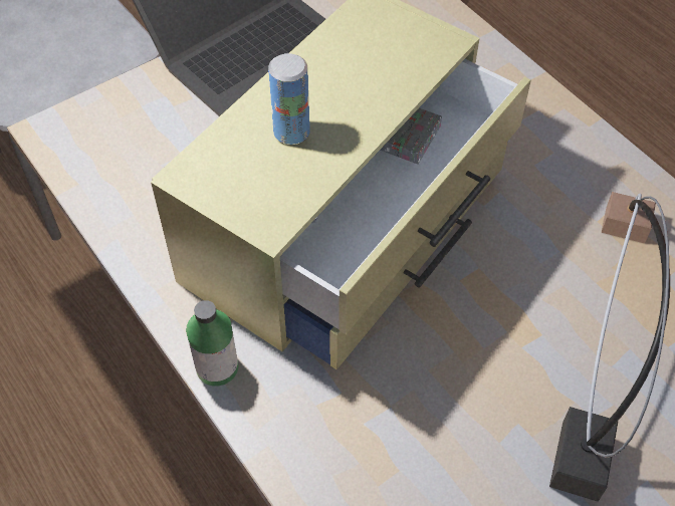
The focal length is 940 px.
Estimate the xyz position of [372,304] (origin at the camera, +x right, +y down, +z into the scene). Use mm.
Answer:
(52, 77, 1403)

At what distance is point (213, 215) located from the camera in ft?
4.216

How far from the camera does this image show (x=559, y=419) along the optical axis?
1388mm

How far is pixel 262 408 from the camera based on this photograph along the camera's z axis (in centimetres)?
139.7

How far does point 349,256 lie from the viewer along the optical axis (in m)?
1.390

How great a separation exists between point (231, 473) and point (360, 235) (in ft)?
3.147

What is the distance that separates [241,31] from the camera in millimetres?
1852

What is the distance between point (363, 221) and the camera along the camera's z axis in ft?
4.684

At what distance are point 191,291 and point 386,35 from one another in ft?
1.687

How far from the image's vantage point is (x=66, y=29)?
2.348 m

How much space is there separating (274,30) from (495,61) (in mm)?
437

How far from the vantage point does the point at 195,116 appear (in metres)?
1.737

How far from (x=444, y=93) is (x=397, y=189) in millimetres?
224

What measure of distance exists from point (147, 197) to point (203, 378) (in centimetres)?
38.1

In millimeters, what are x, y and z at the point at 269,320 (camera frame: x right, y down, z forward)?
(-101, 101, 1398)

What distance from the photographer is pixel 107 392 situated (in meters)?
2.279

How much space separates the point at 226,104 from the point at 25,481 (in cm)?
102.9

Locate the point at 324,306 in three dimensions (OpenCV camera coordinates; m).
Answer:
(-0.017, 0.074, 1.299)
